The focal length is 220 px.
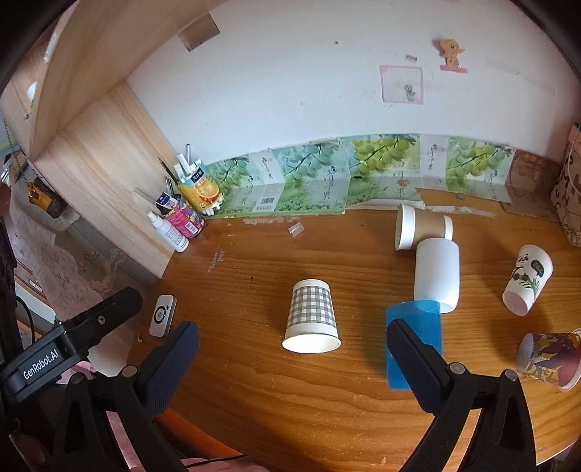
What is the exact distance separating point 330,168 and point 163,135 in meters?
0.438

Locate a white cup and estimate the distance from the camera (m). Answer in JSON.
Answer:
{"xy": [436, 273], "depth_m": 0.239}

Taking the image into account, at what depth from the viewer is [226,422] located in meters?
0.266

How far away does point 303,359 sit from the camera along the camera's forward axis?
291 mm

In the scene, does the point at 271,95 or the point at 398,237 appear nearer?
the point at 398,237

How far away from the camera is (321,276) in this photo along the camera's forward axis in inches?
13.95

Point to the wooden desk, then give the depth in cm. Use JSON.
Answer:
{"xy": [253, 381], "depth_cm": 29.4}

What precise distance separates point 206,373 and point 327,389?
0.670ft

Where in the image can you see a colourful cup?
(550,353)

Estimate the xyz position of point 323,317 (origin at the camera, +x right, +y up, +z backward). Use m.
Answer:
(0.035, -0.072, -0.259)

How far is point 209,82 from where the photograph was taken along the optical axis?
1.043 feet

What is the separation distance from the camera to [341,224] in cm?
39.7

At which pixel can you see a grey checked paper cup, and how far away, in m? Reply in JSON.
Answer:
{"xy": [312, 321], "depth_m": 0.253}

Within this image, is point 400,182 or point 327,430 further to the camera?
point 400,182

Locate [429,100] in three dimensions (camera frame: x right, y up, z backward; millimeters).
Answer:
(225, 259, -252)

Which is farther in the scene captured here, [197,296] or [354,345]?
[197,296]

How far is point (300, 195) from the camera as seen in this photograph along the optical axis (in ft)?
1.566

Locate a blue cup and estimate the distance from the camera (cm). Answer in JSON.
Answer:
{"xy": [427, 326], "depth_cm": 21.0}

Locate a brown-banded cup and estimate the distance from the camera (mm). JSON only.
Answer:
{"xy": [423, 226], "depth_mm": 274}

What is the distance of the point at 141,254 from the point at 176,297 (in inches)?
5.55

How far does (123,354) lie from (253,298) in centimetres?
47.3

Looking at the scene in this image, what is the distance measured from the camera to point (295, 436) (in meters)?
0.230

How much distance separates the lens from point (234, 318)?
36.7 centimetres
